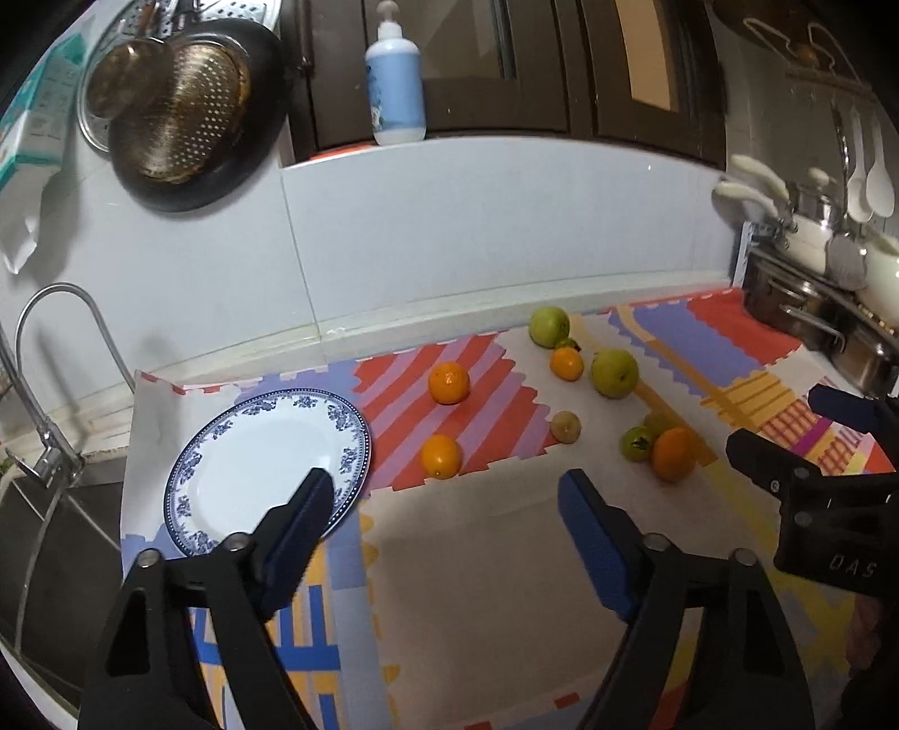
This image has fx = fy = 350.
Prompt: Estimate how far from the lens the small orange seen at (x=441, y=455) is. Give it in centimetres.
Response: Maybe 25.7 centimetres.

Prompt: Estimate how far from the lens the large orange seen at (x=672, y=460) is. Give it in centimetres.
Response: Maybe 21.3 centimetres.

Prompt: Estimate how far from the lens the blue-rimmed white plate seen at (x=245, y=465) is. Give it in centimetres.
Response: Maybe 28.4 centimetres.

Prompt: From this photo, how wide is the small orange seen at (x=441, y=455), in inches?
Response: I'd put it at 1.2 inches.

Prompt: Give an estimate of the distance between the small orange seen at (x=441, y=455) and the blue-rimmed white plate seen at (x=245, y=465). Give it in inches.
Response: The distance is about 7.6 inches.

